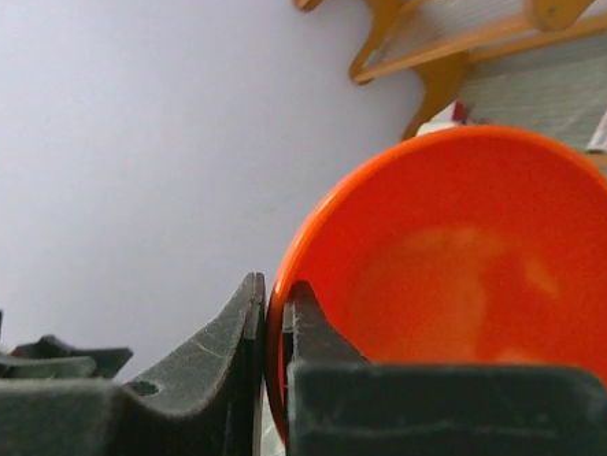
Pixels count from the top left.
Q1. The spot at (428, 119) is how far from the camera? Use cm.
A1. 88.5 cm

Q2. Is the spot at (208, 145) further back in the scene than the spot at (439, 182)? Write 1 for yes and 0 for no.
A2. 1

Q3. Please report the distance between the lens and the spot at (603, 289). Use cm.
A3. 15.8 cm

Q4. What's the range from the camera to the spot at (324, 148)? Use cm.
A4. 89.7 cm

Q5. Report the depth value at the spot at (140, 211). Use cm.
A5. 87.1 cm

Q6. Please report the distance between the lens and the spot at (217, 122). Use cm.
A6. 86.2 cm

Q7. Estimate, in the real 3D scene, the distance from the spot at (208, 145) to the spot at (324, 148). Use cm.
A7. 18.9 cm

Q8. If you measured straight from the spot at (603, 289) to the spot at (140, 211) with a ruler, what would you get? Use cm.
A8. 79.7 cm

